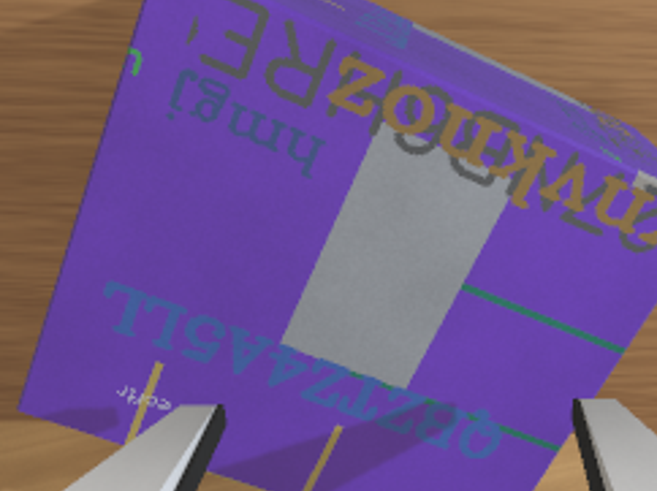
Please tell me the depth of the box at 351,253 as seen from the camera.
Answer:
Looks like 11 centimeters.
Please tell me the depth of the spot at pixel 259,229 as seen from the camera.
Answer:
Looks like 11 centimeters.
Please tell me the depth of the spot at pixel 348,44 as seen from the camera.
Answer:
Looks like 9 centimeters.
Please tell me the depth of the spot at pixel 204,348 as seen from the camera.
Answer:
Looks like 12 centimeters.
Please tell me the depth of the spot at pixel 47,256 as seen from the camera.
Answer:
Looks like 19 centimeters.
